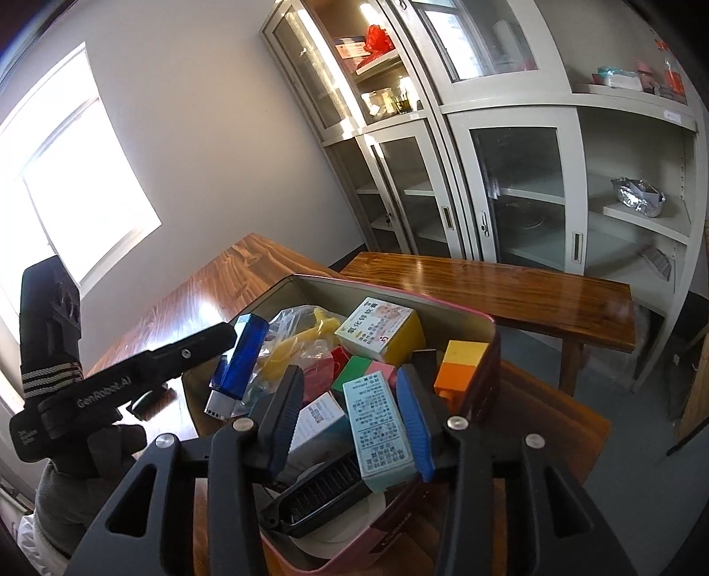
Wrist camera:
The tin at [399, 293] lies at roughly 0.212 m from the camera.
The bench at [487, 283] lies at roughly 0.710 m from the camera.
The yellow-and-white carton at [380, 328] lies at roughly 0.199 m from the camera.
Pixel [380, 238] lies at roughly 1.709 m from the camera.
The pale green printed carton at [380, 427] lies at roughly 0.120 m from the camera.
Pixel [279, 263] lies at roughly 0.529 m from the camera.
